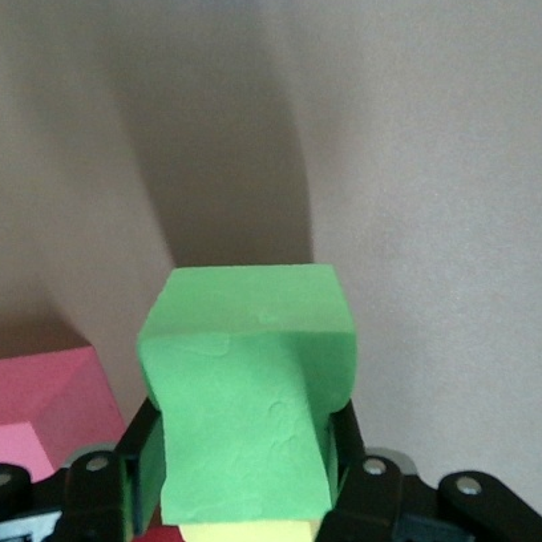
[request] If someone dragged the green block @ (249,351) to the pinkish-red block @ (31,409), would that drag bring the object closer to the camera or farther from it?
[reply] farther
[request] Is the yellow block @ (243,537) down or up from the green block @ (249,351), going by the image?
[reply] down
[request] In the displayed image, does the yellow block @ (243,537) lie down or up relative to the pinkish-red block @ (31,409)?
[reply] down
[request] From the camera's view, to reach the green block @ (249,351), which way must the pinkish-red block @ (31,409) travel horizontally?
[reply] right
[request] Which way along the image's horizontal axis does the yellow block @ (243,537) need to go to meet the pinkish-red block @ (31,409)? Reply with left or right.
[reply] left
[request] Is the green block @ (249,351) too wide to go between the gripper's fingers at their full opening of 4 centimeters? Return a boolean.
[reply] true
